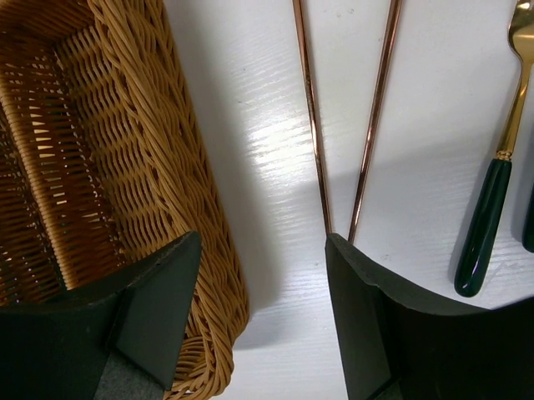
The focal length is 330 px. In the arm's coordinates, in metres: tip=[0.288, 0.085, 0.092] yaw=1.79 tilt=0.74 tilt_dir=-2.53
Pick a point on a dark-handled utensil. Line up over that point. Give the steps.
Dark-handled utensil: at (476, 256)
Going straight down, the gripper lands at: (304, 203)
Gap right in the picture: about 0.104 m
Gap up in the picture: about -0.022 m
Picture right, in the arm's axes = (cos(yaw), sin(yaw)) = (cos(1.79), sin(1.79)) = (-0.217, 0.976)
Picture up, in the arm's axes = (-sin(yaw), cos(yaw)) = (-0.976, -0.217)
Move = gap right * picture right + gap up * picture up = 0.104 * (-0.217, 0.976) + (-0.022) * (-0.976, -0.217) = (-0.001, 0.106) m
Goal = tip + move = (0.288, 0.085) + (-0.001, 0.106) = (0.287, 0.191) m
Length of the move = sqrt((-0.001)^2 + 0.106^2) = 0.106 m
Lined up before the move (within 0.02 m)? 0.106 >= 0.02, so no
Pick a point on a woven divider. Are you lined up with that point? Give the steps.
Woven divider: at (95, 99)
Going straight down, the gripper lands at: (304, 203)
Gap right in the picture: about -0.160 m
Gap up in the picture: about 0.073 m
Picture right, in the arm's axes = (cos(yaw), sin(yaw)) = (cos(1.79), sin(1.79)) = (-0.217, 0.976)
Picture up, in the arm's axes = (-sin(yaw), cos(yaw)) = (-0.976, -0.217)
Move = gap right * picture right + gap up * picture up = -0.160 * (-0.217, 0.976) + 0.073 * (-0.976, -0.217) = (-0.037, -0.172) m
Goal = tip + move = (0.288, 0.085) + (-0.037, -0.172) = (0.251, -0.087) m
Length of the move = sqrt((-0.037)^2 + (-0.172)^2) = 0.176 m
Lined up (within 0.02 m)? 0.176 >= 0.02, so no
